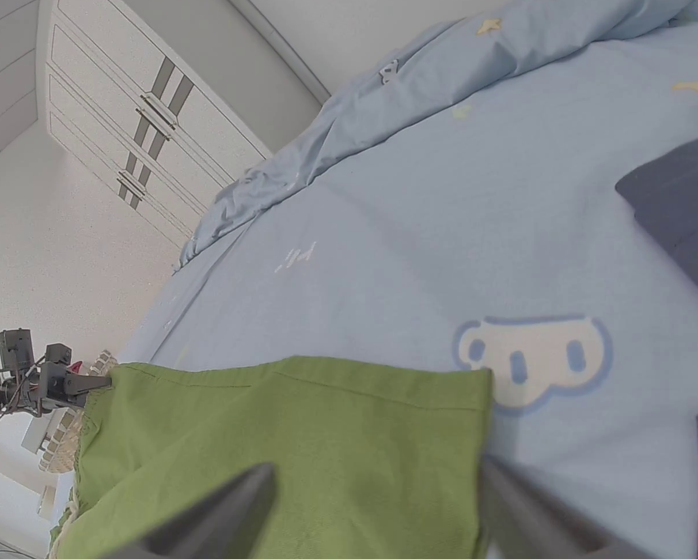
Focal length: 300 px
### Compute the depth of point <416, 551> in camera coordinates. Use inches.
That's 2.4 in.

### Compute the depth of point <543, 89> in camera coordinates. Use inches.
That's 8.3 in.

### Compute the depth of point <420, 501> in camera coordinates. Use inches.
That's 2.8 in.

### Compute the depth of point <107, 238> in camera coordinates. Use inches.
That's 81.9 in.

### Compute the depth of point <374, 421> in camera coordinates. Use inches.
That's 3.9 in.

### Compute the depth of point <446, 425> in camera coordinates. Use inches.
That's 3.3 in.

